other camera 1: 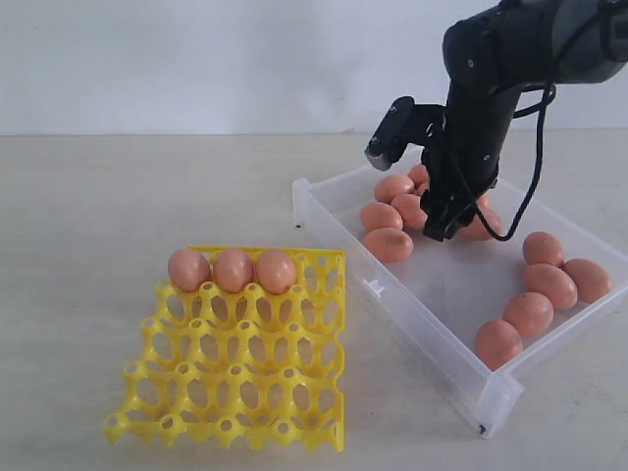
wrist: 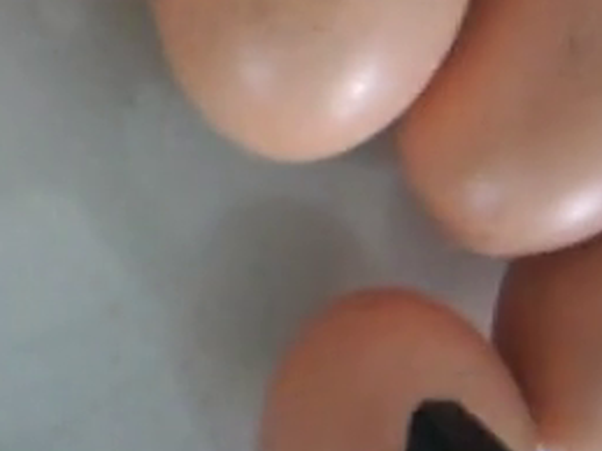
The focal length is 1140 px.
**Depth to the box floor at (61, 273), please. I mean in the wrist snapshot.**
About 0.182 m

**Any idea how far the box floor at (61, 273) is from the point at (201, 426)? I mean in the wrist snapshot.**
About 0.039 m

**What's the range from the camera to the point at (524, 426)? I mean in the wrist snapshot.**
About 0.184 m

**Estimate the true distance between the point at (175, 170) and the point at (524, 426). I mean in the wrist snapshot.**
About 0.067 m

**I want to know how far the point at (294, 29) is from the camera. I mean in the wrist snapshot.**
About 0.137 m

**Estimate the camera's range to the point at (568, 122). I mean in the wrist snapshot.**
About 0.157 m

